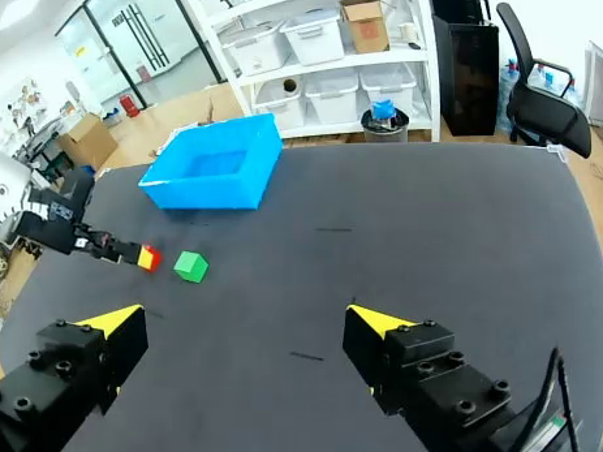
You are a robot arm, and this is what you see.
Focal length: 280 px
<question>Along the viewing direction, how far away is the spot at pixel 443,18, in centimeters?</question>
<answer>103.1 cm</answer>
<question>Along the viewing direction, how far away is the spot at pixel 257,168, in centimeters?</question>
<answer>40.3 cm</answer>
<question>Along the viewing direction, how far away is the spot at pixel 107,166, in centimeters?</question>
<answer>255.3 cm</answer>
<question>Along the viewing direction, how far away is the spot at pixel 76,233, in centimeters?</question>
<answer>24.2 cm</answer>
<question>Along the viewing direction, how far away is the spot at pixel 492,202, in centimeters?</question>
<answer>30.2 cm</answer>
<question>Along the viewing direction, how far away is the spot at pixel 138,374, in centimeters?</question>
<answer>27.1 cm</answer>
